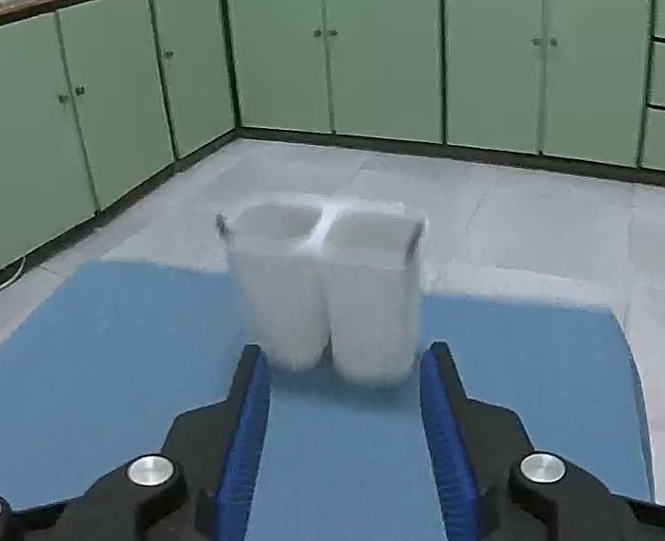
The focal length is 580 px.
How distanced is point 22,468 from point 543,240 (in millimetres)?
1505

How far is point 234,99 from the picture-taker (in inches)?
97.30

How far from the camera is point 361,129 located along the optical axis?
229.3cm

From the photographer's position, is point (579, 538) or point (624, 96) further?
point (624, 96)

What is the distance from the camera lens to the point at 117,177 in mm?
1926

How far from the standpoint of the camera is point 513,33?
1810 millimetres

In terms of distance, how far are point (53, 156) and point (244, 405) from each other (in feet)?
5.952

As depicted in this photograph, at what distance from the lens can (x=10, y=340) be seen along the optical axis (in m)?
0.531

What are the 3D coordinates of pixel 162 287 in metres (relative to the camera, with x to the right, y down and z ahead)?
(-0.180, 0.020, 0.599)

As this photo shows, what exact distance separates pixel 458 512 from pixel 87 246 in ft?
6.189

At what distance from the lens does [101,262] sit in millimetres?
651

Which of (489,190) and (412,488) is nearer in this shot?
(412,488)

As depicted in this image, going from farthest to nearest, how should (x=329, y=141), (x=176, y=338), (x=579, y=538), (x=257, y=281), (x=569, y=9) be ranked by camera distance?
(x=329, y=141) > (x=569, y=9) > (x=176, y=338) > (x=257, y=281) > (x=579, y=538)

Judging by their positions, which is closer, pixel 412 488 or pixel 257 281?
pixel 412 488

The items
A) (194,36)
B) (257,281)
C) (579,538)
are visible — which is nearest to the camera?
(579,538)

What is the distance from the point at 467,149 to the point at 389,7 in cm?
60.9

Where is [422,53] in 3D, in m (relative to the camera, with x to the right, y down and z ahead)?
(0.327, -0.788, 2.003)

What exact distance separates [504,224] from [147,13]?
143.7 cm

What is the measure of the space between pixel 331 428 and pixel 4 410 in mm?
288

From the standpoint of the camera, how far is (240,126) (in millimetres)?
2547

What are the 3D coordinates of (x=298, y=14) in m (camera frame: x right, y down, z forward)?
(-0.137, -1.002, 2.133)

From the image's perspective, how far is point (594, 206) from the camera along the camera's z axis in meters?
1.749

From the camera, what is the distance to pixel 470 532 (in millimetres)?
76
